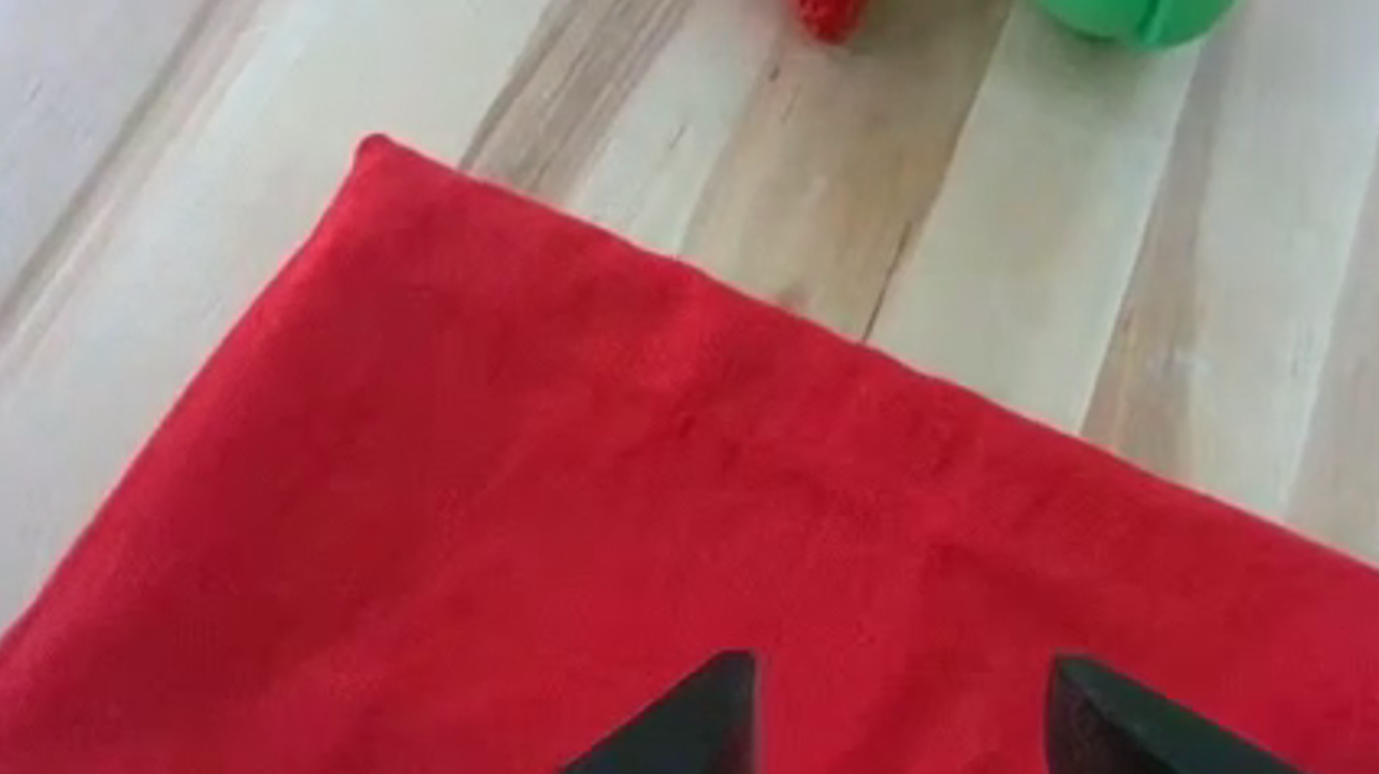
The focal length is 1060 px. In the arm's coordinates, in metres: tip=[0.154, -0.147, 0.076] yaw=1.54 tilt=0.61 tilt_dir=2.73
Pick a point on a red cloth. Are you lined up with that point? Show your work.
Red cloth: pixel (521, 471)
Going straight down, the gripper lands at: (741, 718)
Error right in the picture ≈ -0.042 m
Error up in the picture ≈ 0.043 m
Picture right, in the arm's axes = (cos(yaw), sin(yaw)) = (cos(1.54), sin(1.54)) = (0.031, 1.000)
Picture up, in the arm's axes = (-sin(yaw), cos(yaw)) = (-1.000, 0.031)
Move = error right × picture right + error up × picture up = -0.042 × (0.031, 1.000) + 0.043 × (-1.000, 0.031) = (-0.044, -0.041) m
Goal = tip + move = (0.154, -0.147) + (-0.044, -0.041) = (0.110, -0.188) m
Length of the move = √((-0.044)² + (-0.041)²) = 0.060 m
Lined up (within 0.02 m)? 0.060 ≥ 0.02, so no
